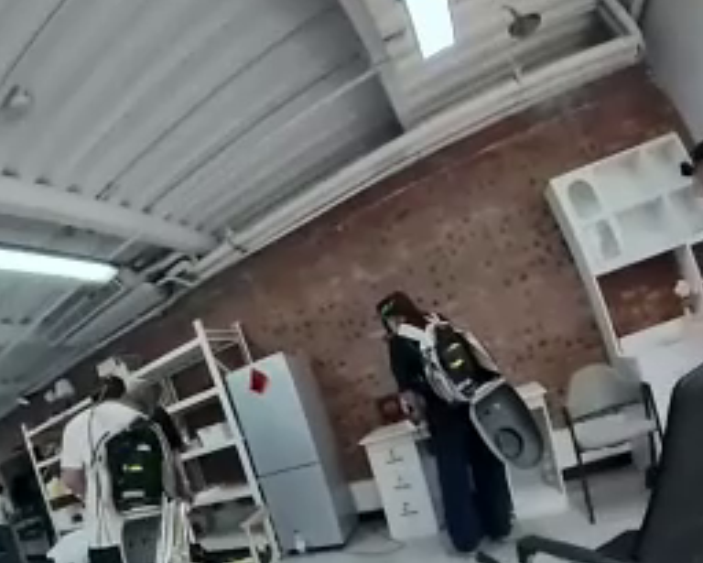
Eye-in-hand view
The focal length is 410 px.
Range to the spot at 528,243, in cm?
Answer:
323.3cm
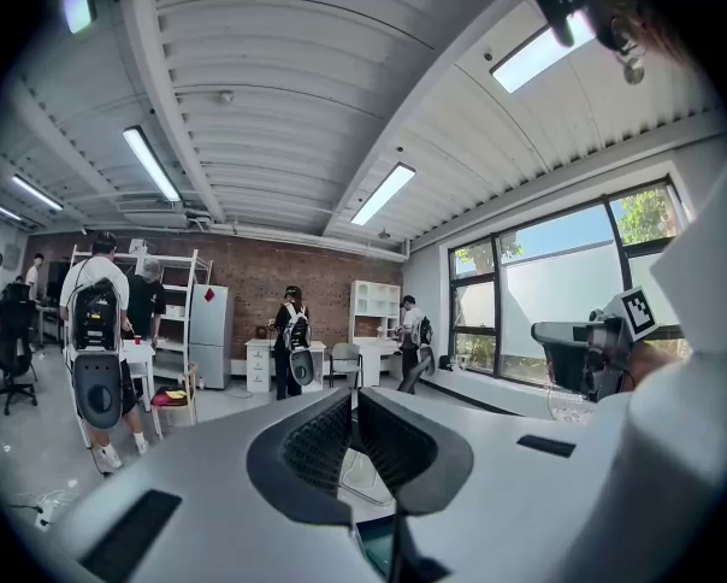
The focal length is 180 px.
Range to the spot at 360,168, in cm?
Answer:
164.2cm
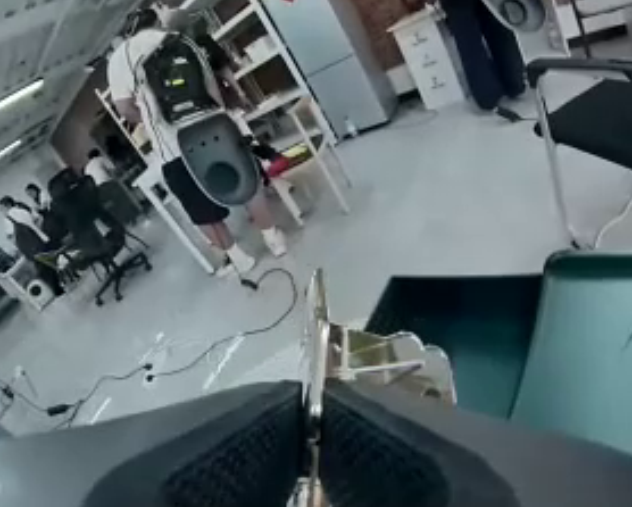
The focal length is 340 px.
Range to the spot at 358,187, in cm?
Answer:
216.6cm
